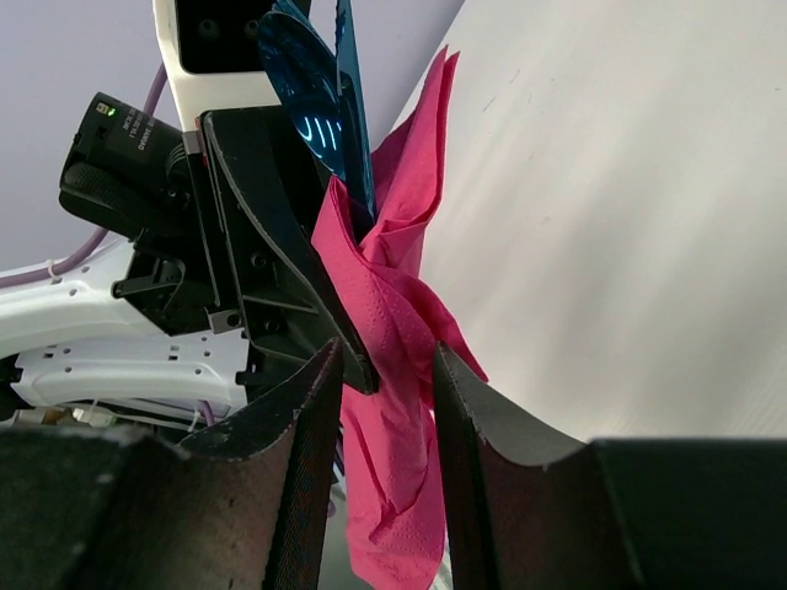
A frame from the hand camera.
Seen in this image, does the utensils at (314, 92) lie right or left of the gripper?
Left.
If the hanging napkin at (394, 309) were slid to the utensils at (314, 92), which way would it move in the image, down or up?
Up.
